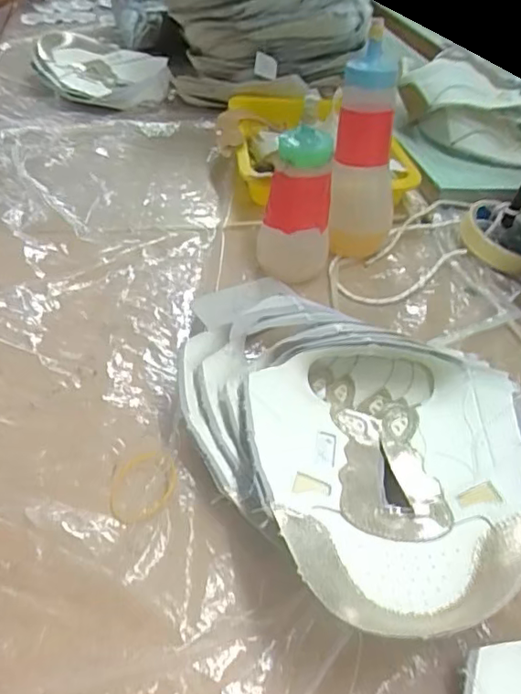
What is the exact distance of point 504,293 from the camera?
532 millimetres

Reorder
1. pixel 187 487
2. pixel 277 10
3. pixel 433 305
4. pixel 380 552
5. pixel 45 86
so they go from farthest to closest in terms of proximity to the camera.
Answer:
pixel 45 86 → pixel 277 10 → pixel 433 305 → pixel 187 487 → pixel 380 552

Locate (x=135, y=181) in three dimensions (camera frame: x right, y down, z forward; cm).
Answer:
(-13.2, -17.5, 62.3)

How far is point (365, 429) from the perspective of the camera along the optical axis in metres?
0.379

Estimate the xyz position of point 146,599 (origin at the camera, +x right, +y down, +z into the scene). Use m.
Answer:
(-0.060, 0.134, 0.313)

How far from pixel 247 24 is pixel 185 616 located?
62.6 cm

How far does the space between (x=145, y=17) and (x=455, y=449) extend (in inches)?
29.47

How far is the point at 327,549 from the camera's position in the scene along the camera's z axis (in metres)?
0.294

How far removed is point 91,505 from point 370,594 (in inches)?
6.81

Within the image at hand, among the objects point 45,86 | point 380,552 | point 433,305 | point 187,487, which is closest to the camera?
point 380,552

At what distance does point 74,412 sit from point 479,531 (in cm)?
26.8

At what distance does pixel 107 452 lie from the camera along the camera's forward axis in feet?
1.268

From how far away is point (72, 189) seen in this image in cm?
61.1

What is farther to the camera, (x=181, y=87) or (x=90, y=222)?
(x=181, y=87)

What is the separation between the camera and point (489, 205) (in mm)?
596

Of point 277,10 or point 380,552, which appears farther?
point 277,10

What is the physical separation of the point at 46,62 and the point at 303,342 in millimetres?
619

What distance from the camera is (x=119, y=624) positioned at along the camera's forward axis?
30.4 cm

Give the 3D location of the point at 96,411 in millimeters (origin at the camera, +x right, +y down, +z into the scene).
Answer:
(-114, 45, 411)

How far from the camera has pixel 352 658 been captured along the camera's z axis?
29.5 cm

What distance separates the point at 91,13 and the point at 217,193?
0.600 metres

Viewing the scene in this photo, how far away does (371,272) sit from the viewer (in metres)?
0.558

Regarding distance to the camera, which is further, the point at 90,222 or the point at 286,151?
the point at 90,222
